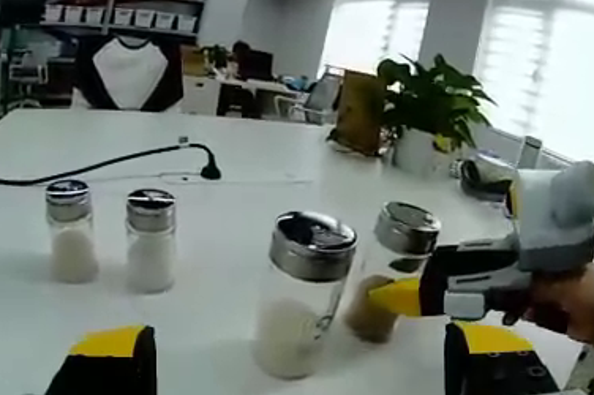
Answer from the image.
To correct an aim that landed on the seasoning bottle at pixel 312,253 when the potted plant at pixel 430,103 was the target, which way in the image should it move, right or left?
A. right B. left
A
If the potted plant drifted to the right in the image and the seasoning bottle at pixel 312,253 didn't move, would the two get closer horizontally?
A. yes B. no
B
For the potted plant and the seasoning bottle at pixel 312,253 to be equally far from the camera by moving only the potted plant, should the potted plant go toward the camera or away from the camera?
A. toward the camera B. away from the camera
A
